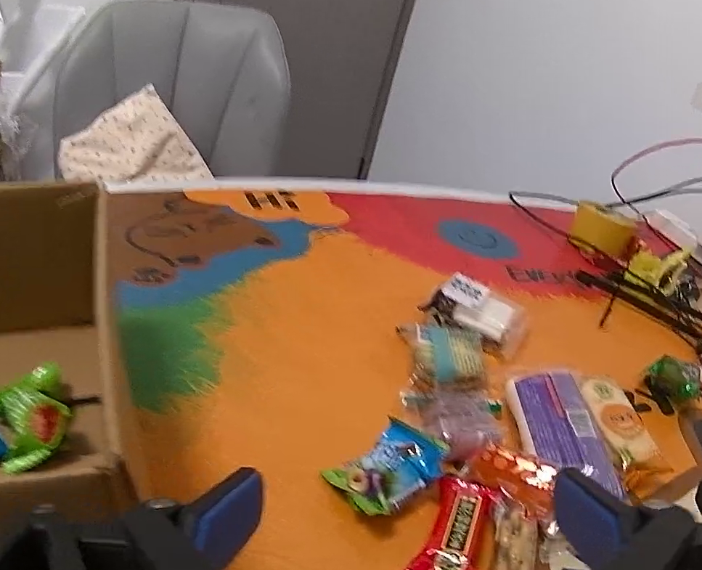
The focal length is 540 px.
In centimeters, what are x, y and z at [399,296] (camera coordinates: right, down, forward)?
(3.9, 0.9, 43.8)

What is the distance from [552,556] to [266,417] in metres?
0.174

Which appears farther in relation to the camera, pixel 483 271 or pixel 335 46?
pixel 335 46

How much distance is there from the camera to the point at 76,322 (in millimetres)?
314

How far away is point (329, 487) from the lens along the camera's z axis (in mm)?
261

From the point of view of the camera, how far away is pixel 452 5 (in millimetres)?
1646

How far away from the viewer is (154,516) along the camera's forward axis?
0.090 meters

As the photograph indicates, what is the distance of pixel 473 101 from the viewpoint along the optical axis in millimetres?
1555

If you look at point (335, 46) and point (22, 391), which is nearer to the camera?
point (22, 391)

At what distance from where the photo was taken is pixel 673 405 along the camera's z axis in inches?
15.03

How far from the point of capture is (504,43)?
55.43 inches

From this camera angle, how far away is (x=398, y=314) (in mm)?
414

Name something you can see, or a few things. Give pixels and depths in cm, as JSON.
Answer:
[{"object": "white pack", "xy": [481, 311], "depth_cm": 39.1}, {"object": "green packet", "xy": [35, 425], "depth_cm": 21.9}, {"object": "blue-and-green pouch", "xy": [390, 465], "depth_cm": 24.7}, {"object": "red bar", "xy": [452, 537], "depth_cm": 22.4}, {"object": "orange wrapper", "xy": [514, 468], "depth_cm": 25.6}, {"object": "purple pack", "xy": [557, 425], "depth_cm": 29.4}]

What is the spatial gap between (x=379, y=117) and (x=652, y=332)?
1.809 meters

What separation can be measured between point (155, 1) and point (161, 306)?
916 millimetres

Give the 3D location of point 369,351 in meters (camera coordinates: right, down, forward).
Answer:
(0.012, 0.045, 0.367)

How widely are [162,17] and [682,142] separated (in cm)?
106.7

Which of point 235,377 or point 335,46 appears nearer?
point 235,377
